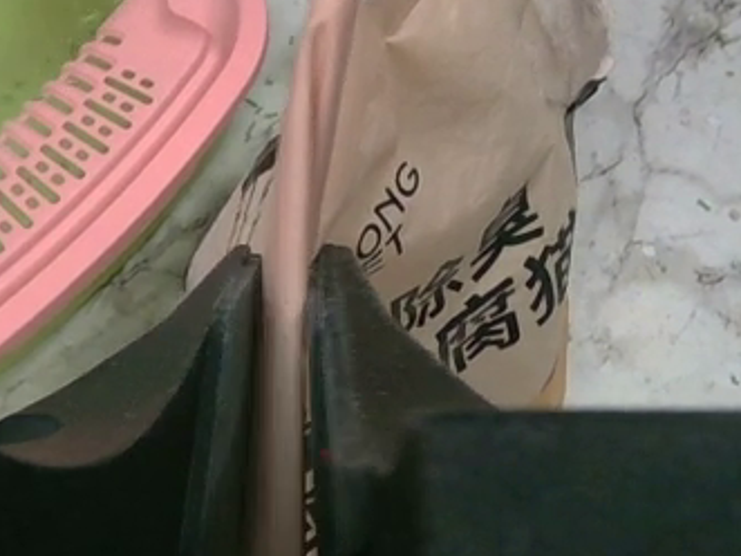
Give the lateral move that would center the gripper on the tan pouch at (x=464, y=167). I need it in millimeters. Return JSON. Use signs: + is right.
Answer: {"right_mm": 37}
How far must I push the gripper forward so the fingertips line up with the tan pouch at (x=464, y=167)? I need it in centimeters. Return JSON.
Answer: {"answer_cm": 3.8}
